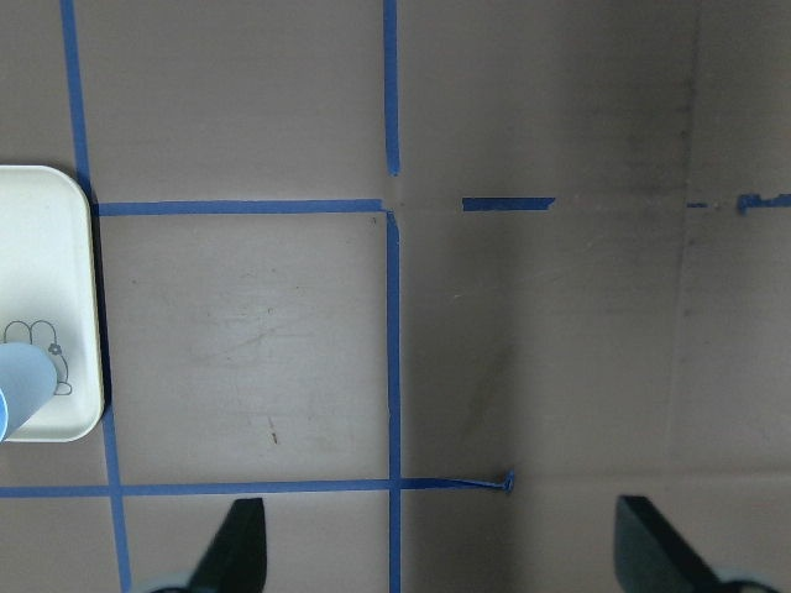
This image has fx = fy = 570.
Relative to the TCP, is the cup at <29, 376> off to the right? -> No.
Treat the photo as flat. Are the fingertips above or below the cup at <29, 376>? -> The fingertips appear below the cup at <29, 376> in the photo.
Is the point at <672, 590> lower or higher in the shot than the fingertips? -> In the shot, the point at <672, 590> appears lower than the fingertips.
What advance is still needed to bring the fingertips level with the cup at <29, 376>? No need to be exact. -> Looks like 27 cm.
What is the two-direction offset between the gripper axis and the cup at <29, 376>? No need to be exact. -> Move the gripper 29 cm to the left and 3 cm down.
